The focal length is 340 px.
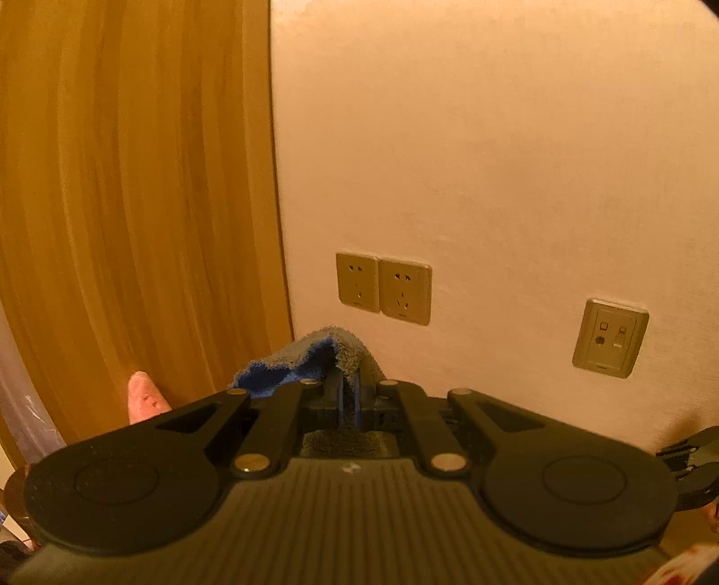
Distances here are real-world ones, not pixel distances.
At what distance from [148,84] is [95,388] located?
1.500 ft

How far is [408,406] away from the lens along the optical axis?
8.9 centimetres

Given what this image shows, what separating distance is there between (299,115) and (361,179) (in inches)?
6.79

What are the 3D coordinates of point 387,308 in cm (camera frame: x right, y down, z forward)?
(5.6, 3.7, 51.6)

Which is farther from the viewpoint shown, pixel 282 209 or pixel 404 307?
pixel 282 209

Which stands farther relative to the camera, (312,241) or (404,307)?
(312,241)

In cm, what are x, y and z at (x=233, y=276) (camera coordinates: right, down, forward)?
(-20.4, -1.5, 55.9)

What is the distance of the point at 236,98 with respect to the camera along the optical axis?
48.8 cm

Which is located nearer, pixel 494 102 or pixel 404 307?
pixel 494 102

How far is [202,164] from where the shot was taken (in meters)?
0.473

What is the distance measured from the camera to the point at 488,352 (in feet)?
1.404

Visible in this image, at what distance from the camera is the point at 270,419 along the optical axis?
0.079m

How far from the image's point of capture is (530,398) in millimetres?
401

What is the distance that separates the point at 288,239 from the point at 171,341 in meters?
0.284

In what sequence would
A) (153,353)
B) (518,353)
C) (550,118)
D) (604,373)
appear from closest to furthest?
(550,118), (604,373), (518,353), (153,353)

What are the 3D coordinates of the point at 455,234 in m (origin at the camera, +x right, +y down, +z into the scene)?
(0.134, -0.064, 0.413)

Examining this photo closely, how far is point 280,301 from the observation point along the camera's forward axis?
2.155ft

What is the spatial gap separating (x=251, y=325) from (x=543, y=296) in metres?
0.491

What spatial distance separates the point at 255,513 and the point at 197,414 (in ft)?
0.134

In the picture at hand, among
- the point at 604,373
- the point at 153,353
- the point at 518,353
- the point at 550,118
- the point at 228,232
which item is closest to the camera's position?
the point at 550,118

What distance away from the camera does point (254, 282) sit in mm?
597

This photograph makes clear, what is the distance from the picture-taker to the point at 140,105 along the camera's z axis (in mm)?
365

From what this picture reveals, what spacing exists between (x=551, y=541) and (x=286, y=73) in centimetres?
64.8
